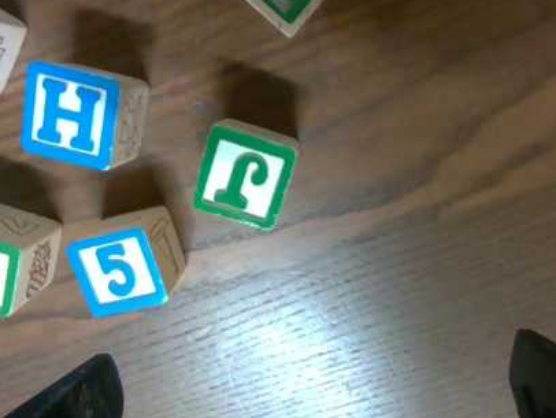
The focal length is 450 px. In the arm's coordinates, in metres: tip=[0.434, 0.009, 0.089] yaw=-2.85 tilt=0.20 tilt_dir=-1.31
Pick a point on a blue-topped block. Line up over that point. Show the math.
Blue-topped block: at (84, 114)
Going straight down, the gripper lands at: (300, 246)
Error right in the picture ~ -0.070 m
Error up in the picture ~ 0.055 m
Picture right, in the arm's axes = (cos(yaw), sin(yaw)) = (cos(-2.85), sin(-2.85)) = (-0.958, -0.287)
Picture up, in the arm's axes = (-sin(yaw), cos(yaw)) = (0.287, -0.958)
Move = error right * picture right + error up * picture up = -0.070 * (-0.958, -0.287) + 0.055 * (0.287, -0.958) = (0.083, -0.033) m
Target = tip + move = (0.434, 0.009) + (0.083, -0.033) = (0.517, -0.024) m
Length of the move = sqrt(0.083**2 + (-0.033)**2) = 0.089 m
Lined up to begin with (within 0.02 m)? 0.089 >= 0.02, so no
